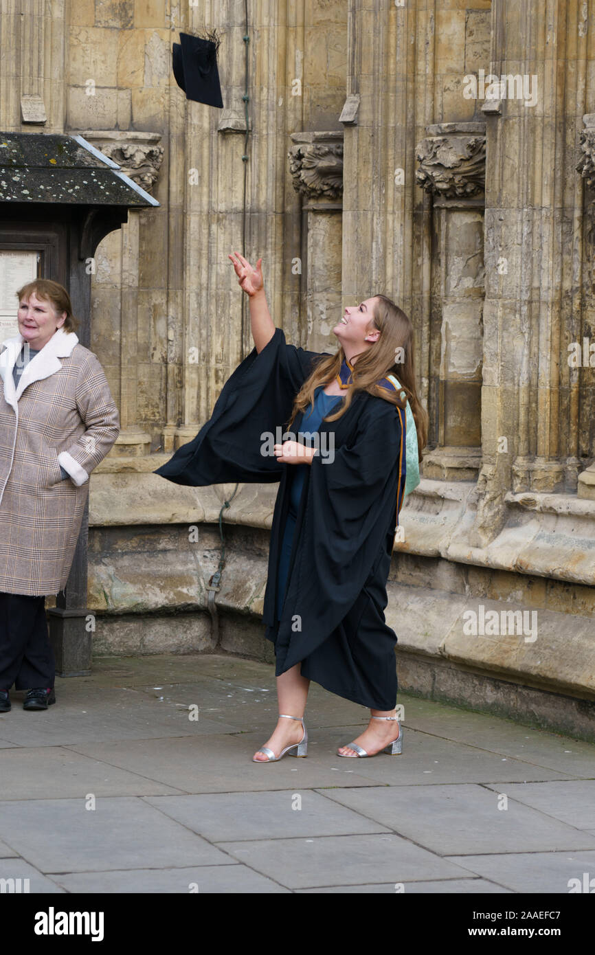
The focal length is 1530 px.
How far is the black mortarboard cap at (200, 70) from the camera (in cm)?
769.9
